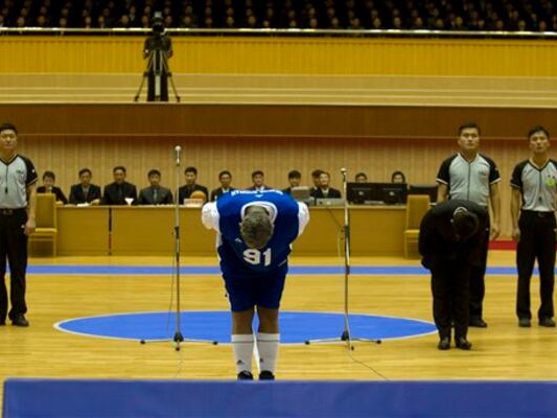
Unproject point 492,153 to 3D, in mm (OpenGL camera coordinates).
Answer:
(4772, 1245, -25218)

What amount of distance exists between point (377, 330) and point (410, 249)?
9196 mm

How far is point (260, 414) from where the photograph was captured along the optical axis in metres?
4.46

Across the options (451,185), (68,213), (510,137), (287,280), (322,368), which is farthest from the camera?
(510,137)

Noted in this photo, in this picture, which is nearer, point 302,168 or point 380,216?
point 380,216

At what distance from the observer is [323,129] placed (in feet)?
78.2

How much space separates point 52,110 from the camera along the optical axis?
23.7 metres

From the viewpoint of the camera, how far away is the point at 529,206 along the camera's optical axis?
37.1ft

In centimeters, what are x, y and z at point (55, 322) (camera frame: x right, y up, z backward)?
(-228, -116, -1155)

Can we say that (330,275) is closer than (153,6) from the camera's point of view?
Yes

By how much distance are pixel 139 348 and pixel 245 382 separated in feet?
17.7

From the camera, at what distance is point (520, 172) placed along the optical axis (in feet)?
37.3

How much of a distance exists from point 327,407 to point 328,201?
15.8m

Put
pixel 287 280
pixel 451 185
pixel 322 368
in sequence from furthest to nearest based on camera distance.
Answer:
pixel 287 280 → pixel 451 185 → pixel 322 368

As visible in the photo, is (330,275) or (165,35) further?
(165,35)

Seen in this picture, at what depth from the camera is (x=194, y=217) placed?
19.9 metres

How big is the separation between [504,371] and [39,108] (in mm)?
16751

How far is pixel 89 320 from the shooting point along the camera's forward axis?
11719mm

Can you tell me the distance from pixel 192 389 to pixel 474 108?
20158 millimetres

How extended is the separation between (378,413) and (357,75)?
20.3 meters

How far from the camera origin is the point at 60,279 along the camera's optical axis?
52.5ft

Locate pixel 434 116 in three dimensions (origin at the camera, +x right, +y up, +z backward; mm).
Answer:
(3294, 1956, -23934)

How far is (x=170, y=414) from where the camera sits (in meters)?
4.50
